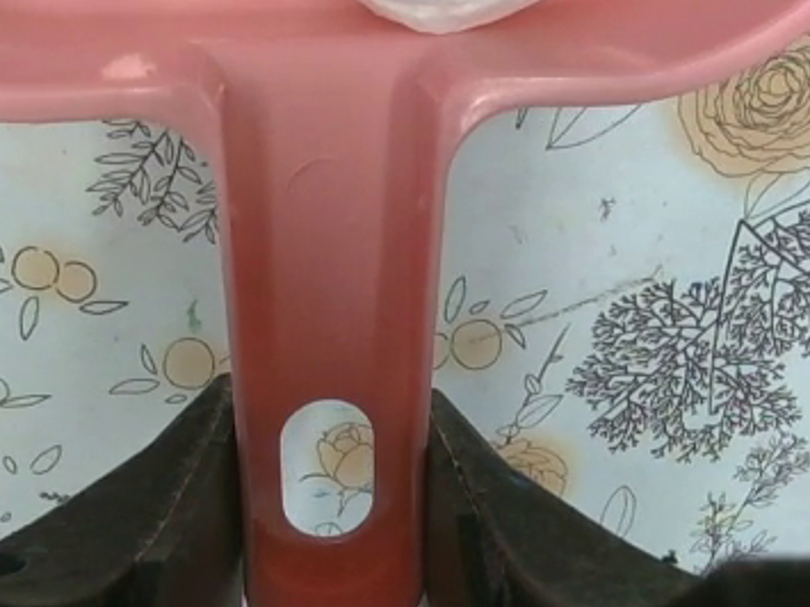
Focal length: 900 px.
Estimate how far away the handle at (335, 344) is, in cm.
11.4
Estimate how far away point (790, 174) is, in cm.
17.7
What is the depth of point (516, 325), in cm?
19.0
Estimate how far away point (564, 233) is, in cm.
18.0
